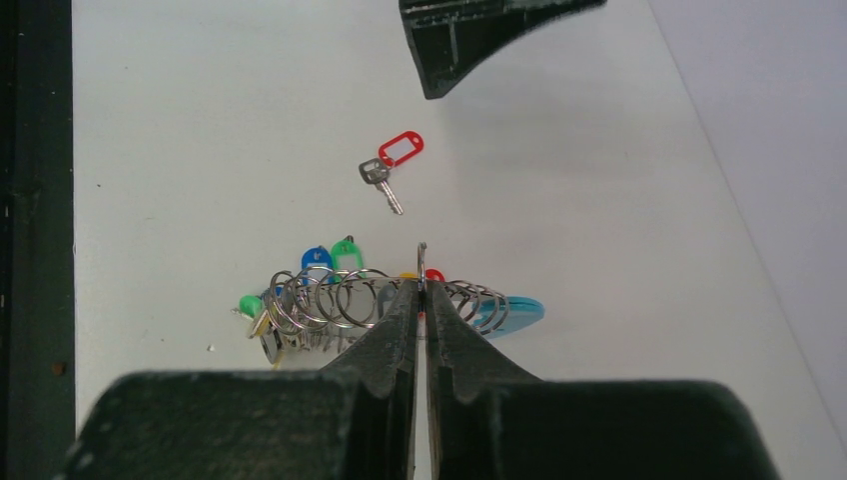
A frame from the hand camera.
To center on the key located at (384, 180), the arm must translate left.
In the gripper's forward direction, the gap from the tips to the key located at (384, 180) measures 186 mm.
